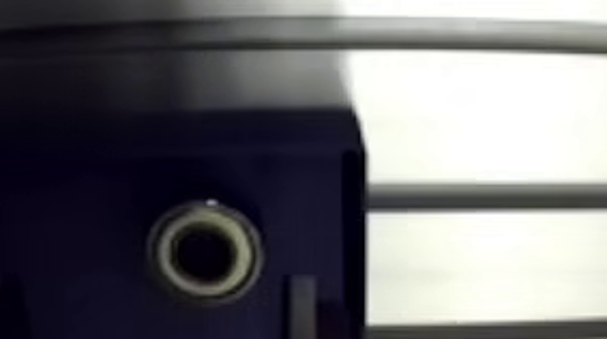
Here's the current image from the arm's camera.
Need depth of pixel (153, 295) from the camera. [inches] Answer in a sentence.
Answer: Pixel (153, 295) has a depth from the camera of 9.9 inches.
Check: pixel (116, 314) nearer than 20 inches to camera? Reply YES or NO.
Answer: YES
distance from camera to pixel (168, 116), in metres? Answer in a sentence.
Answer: Relative to the camera, pixel (168, 116) sits at a depth of 0.232 metres.
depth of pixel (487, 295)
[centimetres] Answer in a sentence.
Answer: Looking through the camera, pixel (487, 295) is about 25.8 centimetres away.
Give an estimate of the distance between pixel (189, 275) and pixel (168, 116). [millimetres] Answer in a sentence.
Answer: The segment joining pixel (189, 275) and pixel (168, 116) has a length of 47 millimetres.
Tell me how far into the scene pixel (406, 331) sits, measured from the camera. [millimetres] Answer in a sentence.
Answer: The range from the camera to pixel (406, 331) is 269 millimetres.
